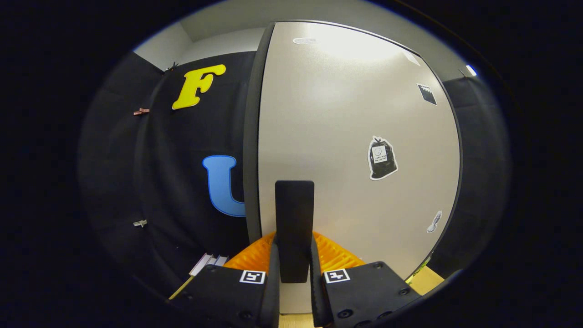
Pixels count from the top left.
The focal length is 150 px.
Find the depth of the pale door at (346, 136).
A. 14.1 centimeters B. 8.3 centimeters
A.
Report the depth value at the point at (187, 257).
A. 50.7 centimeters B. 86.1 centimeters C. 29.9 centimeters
A.
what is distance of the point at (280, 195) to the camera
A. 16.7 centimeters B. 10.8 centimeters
B.
